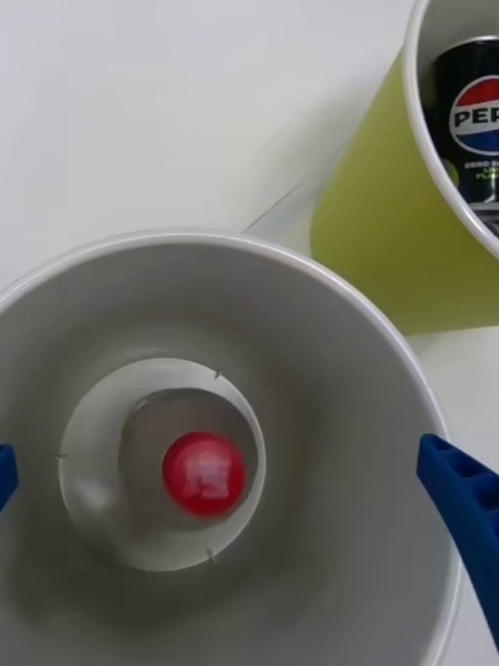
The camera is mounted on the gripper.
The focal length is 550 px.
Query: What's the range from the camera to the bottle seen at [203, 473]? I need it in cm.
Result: 30.3 centimetres from the camera.
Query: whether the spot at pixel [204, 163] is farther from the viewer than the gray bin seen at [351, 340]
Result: Yes.
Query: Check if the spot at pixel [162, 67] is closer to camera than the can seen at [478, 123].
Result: No.
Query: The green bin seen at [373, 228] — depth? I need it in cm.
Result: About 31.8 centimetres from the camera.
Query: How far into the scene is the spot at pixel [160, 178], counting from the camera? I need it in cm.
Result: The depth is 42.8 centimetres.
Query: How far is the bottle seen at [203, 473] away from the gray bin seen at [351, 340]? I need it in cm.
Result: ~11.9 centimetres
